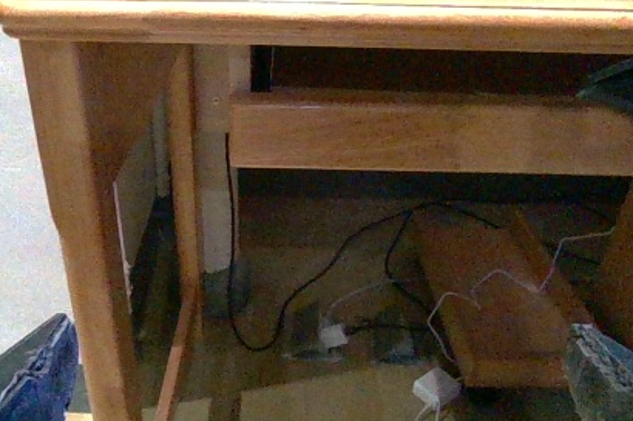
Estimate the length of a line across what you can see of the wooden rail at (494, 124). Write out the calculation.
Real size ~ 4.8 cm
Edge pixels: (494, 172), (495, 96)
Apparent size = sqrt((495 - 494)**2 + (172 - 96)**2) = 76 px
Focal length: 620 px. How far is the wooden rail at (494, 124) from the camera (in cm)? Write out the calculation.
Depth = focal length * real size / apparent size = 620 * 4.8 / 76 = 39.2 cm
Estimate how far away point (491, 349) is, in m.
1.040
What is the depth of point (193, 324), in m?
1.116
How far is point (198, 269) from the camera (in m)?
1.079
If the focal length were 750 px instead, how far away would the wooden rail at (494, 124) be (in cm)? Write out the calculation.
Depth = focal length * real size / apparent size = 750 * 4.8 / 76 = 47.4 cm
